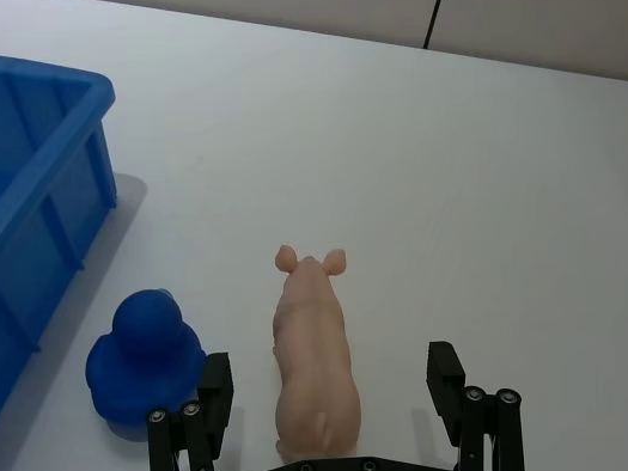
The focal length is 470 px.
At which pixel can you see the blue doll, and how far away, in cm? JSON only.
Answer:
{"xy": [145, 354], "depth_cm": 17.7}

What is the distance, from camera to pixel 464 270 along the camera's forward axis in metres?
0.273

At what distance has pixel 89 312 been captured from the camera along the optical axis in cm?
22.6

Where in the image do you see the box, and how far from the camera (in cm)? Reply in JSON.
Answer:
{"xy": [19, 193], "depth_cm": 17.6}

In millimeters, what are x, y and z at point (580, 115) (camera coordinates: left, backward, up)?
(-234, -411, 106)

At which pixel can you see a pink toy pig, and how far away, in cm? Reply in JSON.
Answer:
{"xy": [316, 354], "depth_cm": 17.4}

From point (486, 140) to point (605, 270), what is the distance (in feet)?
0.440

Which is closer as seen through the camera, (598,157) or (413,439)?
(413,439)

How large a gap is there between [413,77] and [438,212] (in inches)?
6.84

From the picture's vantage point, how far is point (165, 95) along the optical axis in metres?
0.360

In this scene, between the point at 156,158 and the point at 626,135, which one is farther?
the point at 626,135

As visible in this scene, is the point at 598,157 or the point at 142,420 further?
the point at 598,157

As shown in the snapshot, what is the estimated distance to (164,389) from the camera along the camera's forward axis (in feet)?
0.595

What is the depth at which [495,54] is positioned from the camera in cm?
47.1

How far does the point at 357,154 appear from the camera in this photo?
13.25 inches

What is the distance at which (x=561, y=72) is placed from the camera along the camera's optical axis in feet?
1.519

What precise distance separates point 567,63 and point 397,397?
1.370ft

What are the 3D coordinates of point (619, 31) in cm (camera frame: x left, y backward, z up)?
(-28.9, -44.3, 19.3)

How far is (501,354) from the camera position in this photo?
9.28 inches

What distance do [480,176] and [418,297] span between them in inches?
4.97
